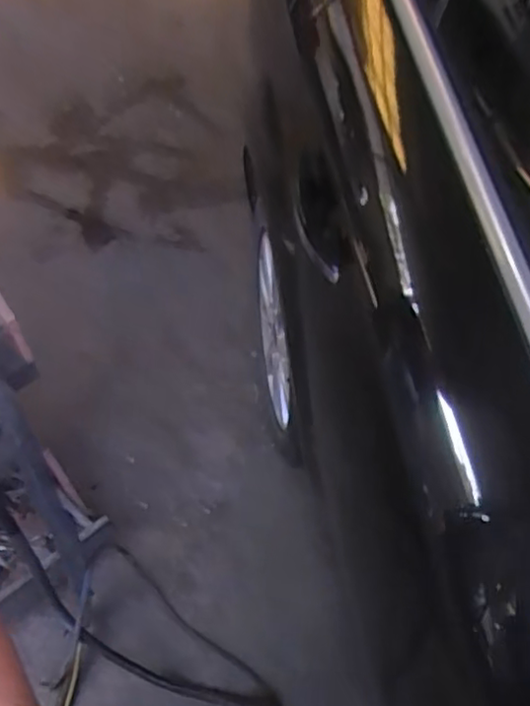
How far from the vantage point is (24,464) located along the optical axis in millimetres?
1101

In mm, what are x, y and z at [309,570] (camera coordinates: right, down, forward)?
(110, 530, 1525)

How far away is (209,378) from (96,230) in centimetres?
85.2

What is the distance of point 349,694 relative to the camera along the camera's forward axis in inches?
52.15

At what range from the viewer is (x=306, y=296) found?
64.09 inches

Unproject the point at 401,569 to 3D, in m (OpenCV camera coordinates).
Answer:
(0.313, 0.490, 1.411)

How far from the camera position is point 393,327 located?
143.7 cm

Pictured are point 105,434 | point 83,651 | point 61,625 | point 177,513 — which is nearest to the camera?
point 61,625

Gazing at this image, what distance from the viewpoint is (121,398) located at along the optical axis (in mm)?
2142

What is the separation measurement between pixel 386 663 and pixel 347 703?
0.127 m

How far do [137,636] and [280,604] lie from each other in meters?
0.357

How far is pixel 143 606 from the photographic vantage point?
1510 millimetres

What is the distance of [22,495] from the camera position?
62.89 inches

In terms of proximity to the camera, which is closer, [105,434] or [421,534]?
[421,534]

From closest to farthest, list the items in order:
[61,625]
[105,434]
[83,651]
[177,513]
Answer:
[61,625] < [83,651] < [177,513] < [105,434]

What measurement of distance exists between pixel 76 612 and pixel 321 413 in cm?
73.3

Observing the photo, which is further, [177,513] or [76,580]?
[177,513]

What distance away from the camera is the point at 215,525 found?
1.677 metres

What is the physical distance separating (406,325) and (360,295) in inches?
5.00

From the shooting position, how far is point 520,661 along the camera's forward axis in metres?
1.185

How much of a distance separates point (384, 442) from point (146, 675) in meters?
0.764

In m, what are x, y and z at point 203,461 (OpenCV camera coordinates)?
(-0.172, 0.317, 1.856)
